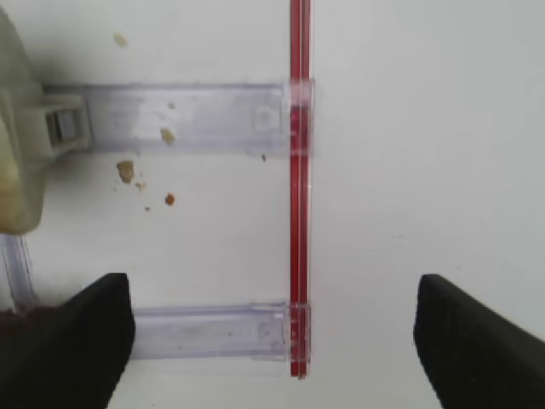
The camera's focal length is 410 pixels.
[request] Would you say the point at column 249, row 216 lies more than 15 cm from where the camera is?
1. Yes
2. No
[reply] 1
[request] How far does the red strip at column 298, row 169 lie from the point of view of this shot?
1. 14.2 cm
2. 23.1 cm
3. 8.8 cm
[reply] 2
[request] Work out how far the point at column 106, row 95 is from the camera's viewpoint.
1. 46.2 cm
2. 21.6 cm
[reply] 2
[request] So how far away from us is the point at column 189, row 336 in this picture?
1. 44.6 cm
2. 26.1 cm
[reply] 2
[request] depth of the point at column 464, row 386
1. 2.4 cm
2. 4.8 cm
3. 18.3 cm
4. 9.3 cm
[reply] 4
